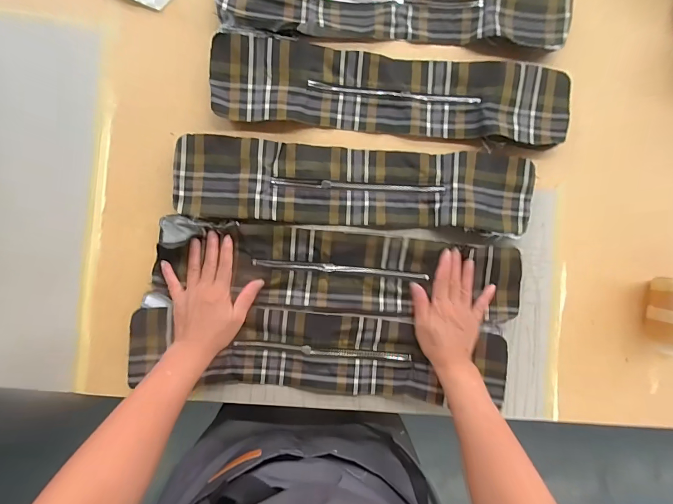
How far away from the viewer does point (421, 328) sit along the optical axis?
1.652ft

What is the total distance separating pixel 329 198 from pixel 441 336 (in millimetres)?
256

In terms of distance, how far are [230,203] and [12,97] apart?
32.9 centimetres

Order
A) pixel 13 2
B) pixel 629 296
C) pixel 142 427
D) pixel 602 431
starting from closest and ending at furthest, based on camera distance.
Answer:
pixel 142 427 < pixel 13 2 < pixel 629 296 < pixel 602 431

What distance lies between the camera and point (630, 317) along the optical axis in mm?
561

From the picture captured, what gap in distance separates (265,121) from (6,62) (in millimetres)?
353

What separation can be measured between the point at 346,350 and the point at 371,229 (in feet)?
0.611

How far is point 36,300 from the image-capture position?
58.8cm

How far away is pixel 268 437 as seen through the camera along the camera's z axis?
1.763ft

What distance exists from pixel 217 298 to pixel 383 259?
0.246 meters

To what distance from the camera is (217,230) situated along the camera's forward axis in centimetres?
50.1

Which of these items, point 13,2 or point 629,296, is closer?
point 13,2

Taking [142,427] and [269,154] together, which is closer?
[142,427]

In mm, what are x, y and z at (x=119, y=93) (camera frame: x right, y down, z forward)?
(-311, -229, 500)

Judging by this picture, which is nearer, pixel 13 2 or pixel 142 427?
pixel 142 427

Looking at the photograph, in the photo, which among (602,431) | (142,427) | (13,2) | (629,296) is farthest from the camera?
(602,431)

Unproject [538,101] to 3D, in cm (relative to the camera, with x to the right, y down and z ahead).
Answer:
(30.5, -22.7, 52.4)

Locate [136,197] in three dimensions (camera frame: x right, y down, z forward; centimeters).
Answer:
(-29.5, -8.1, 51.5)

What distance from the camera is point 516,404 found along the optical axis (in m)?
0.543

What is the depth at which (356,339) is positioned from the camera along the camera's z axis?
51.9cm

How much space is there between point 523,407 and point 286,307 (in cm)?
40.0

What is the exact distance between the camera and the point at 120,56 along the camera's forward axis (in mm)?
497

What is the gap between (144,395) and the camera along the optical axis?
1.214ft
